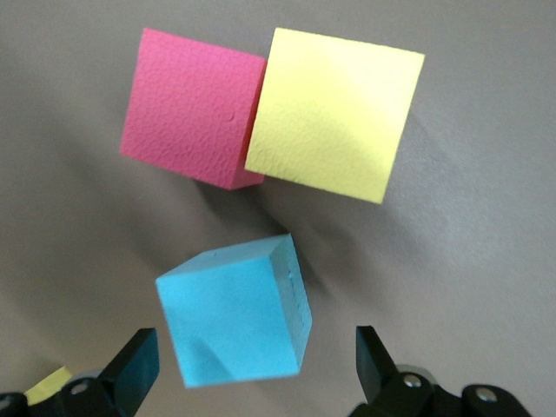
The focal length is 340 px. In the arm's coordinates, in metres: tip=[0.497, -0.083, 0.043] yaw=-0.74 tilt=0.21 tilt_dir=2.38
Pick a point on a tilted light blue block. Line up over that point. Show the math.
Tilted light blue block: at (235, 313)
Where the gripper would land: (257, 332)
Gap right in the image ≈ -0.008 m
Gap up in the image ≈ 0.013 m
Image right, in the arm's axes = (cos(yaw), sin(yaw)) = (cos(-0.74), sin(-0.74)) = (0.738, -0.674)
Image up, in the arm's axes = (-sin(yaw), cos(yaw)) = (0.674, 0.738)
Move = gap right × image right + gap up × image up = -0.008 × (0.738, -0.674) + 0.013 × (0.674, 0.738) = (0.003, 0.015) m
Goal = tip + move = (0.497, -0.083) + (0.003, 0.015) = (0.500, -0.068) m
Distance to move = √(0.003² + 0.015²) = 0.015 m
Lined up to begin with (within 0.02 m)? 0.015 < 0.02, so yes
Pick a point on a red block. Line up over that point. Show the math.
Red block: at (192, 109)
Where the gripper would land: (257, 332)
Gap right in the image ≈ -0.027 m
Gap up in the image ≈ 0.107 m
Image right, in the arm's axes = (cos(yaw), sin(yaw)) = (cos(-0.74), sin(-0.74)) = (0.738, -0.674)
Image up, in the arm's axes = (-sin(yaw), cos(yaw)) = (0.674, 0.738)
Move = gap right × image right + gap up × image up = -0.027 × (0.738, -0.674) + 0.107 × (0.674, 0.738) = (0.052, 0.097) m
Goal = tip + move = (0.497, -0.083) + (0.052, 0.097) = (0.549, 0.014) m
Distance to move = √(0.052² + 0.097²) = 0.110 m
Lined up to begin with (within 0.02 m)? 0.110 ≥ 0.02, so no
